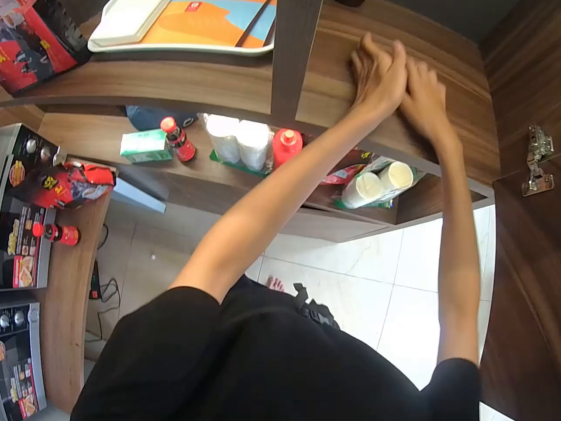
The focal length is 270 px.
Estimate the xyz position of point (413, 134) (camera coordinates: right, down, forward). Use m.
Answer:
(0.192, -0.112, 0.343)

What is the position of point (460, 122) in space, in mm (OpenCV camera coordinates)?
(289, -148, 345)

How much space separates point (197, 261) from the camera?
25.7 centimetres

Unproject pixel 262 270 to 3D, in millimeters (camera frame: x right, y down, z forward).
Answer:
(-102, 335, 1465)

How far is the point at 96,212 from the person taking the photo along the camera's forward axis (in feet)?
2.345

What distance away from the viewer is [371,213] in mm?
765

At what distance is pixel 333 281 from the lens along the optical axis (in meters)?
1.480

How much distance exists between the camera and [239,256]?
27.4cm

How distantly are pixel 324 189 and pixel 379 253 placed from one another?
979 mm

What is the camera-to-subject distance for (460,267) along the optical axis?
282 mm

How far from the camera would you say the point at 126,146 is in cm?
67.0

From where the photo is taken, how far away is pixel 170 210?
1.557 meters

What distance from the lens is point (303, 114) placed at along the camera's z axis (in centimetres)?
33.4
